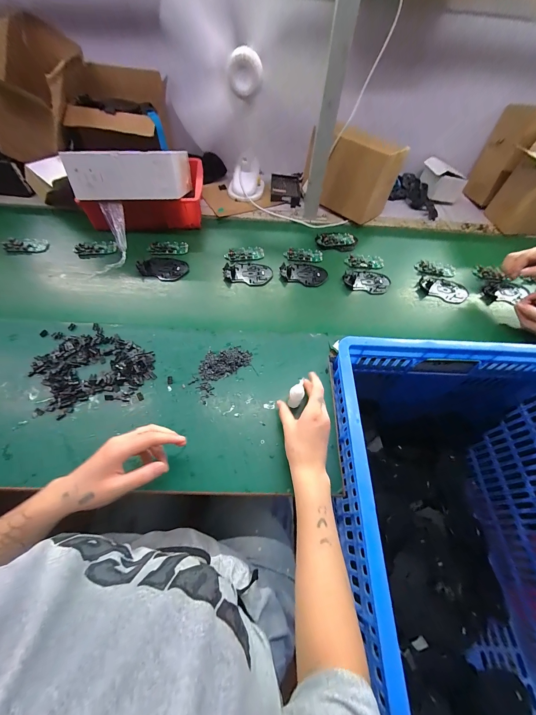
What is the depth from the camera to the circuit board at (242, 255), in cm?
67.9
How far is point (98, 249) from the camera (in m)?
0.652
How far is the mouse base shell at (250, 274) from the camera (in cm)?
64.7
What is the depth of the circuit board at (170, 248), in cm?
67.4
